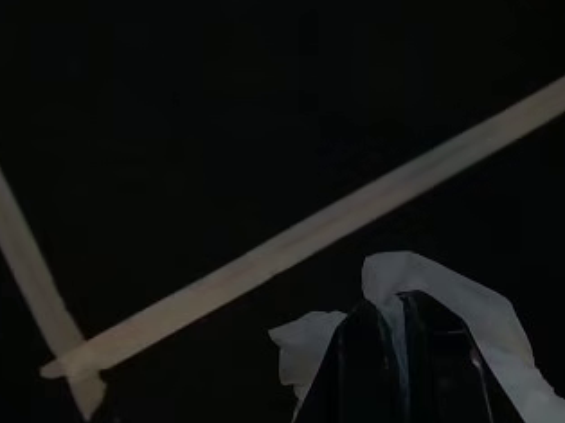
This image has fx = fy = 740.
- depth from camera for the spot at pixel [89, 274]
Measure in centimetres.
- Roughly 71.8 cm
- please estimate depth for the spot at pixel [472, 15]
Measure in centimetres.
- Roughly 81.6 cm
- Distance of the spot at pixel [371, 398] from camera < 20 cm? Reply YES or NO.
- YES
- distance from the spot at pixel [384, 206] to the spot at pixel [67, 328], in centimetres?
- Roughly 32.8 cm
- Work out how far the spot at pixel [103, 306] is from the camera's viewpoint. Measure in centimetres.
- Roughly 70.6 cm
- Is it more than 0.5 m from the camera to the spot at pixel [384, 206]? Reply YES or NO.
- YES
